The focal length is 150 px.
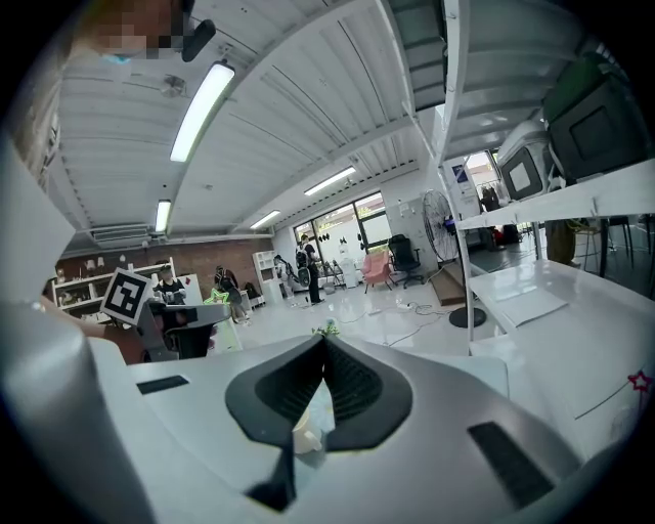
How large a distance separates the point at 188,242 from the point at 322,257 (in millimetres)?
4070

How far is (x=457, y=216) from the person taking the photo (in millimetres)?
783

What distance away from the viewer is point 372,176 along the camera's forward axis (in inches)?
153.53

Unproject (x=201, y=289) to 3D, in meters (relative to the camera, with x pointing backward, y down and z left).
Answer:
(-3.583, 0.844, 3.543)

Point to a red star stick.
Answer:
(641,380)

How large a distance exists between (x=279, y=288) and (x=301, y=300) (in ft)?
3.472

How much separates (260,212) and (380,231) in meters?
3.432

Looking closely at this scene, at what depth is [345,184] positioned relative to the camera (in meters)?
4.066

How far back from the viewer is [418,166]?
3264 millimetres

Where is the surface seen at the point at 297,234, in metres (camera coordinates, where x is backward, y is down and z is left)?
(-5.084, -0.817, 1.006)

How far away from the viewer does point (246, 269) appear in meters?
4.659

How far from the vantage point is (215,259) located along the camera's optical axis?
407.2 centimetres

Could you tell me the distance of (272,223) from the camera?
5.015m

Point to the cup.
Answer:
[305,439]

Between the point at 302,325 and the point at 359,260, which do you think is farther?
the point at 359,260

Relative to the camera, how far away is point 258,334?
2.577 meters

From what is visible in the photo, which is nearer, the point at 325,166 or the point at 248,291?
the point at 325,166

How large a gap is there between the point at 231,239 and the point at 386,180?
4.985m

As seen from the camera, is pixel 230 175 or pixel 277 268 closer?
pixel 230 175
